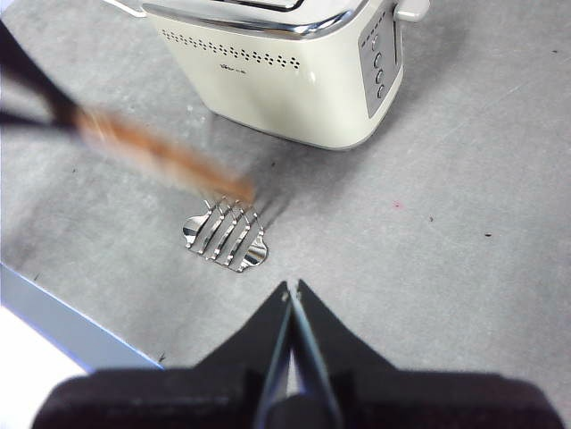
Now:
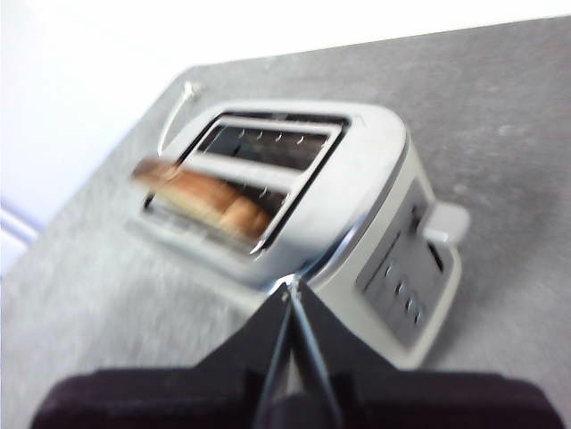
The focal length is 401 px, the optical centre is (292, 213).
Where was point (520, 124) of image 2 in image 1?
out of view
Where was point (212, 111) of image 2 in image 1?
out of view
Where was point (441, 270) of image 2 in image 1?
[395, 61]
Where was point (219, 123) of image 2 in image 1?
out of view
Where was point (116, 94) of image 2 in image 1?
out of view
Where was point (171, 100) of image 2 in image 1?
out of view
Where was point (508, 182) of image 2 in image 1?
[435, 21]
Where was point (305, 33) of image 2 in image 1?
out of view
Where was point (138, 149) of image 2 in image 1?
out of view
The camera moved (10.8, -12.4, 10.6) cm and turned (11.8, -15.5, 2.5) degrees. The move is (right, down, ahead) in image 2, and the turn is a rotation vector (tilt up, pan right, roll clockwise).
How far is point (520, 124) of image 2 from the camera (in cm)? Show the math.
Match in image 1: out of view, so can't triangulate
Depth by eye: about 42.6 cm
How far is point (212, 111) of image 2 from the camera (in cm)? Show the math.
Match in image 1: out of view, so can't triangulate
Depth by eye: about 38.7 cm
